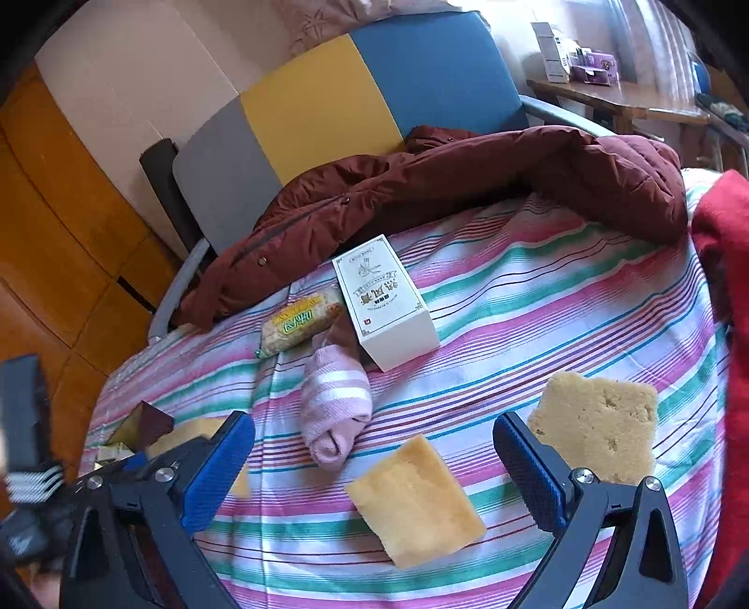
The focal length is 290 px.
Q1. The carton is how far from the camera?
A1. 20.1 cm

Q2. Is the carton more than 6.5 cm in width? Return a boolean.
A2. false

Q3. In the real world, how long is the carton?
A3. 10.7 cm

